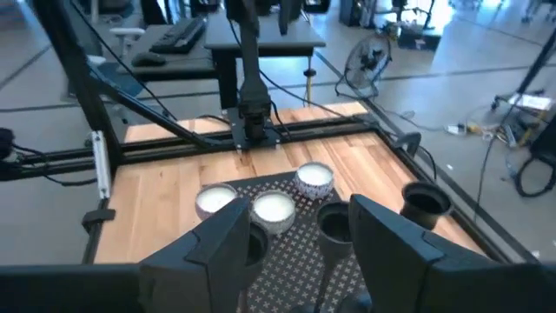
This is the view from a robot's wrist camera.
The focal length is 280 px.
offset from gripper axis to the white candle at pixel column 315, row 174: Right 5.4 cm; down 12.9 cm.
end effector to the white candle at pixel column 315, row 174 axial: 32.5 cm.
